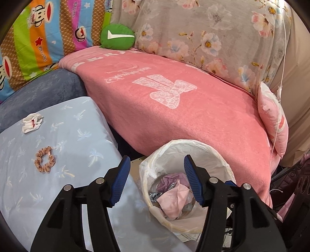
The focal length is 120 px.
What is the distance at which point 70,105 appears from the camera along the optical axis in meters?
0.356

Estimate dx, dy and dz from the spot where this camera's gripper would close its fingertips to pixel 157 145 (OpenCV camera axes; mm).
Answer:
(1, 33, 289)

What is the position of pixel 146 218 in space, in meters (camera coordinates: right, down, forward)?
(-0.022, 0.178, 0.184)

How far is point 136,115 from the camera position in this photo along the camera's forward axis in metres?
0.416

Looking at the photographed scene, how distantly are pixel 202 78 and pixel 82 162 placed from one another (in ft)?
2.430

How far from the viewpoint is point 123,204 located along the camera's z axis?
0.638 feet

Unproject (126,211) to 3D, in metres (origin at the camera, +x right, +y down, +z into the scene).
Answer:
(-0.062, 0.167, 0.185)

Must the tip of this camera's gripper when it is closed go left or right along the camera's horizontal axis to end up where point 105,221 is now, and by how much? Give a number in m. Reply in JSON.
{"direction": "left", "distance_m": 0.027}

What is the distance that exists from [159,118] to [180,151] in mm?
124

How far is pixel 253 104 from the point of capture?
0.593 m

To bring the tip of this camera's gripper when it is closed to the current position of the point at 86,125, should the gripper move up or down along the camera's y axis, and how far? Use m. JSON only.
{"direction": "up", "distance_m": 0.039}

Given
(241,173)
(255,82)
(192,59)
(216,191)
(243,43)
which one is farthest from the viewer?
(192,59)

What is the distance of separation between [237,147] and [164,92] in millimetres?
325

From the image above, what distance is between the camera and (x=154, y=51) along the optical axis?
0.946 m

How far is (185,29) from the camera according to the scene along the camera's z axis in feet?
2.147

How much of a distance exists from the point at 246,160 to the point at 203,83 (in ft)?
1.524

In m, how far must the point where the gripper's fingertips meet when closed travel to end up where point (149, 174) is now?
0.129

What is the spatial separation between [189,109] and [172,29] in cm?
76.3

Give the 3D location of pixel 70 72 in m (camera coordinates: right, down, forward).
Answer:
(-0.581, -0.363, 0.576)

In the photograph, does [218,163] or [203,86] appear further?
[203,86]

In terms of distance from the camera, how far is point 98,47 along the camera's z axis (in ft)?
2.775

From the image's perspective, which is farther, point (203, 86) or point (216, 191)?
point (203, 86)

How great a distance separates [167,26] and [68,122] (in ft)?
3.116

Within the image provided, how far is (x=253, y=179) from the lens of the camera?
270 mm

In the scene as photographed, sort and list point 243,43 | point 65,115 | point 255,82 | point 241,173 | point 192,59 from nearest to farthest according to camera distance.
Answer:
point 241,173 → point 65,115 → point 243,43 → point 255,82 → point 192,59

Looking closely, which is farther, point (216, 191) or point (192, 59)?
point (192, 59)

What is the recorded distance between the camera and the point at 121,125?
0.502 m
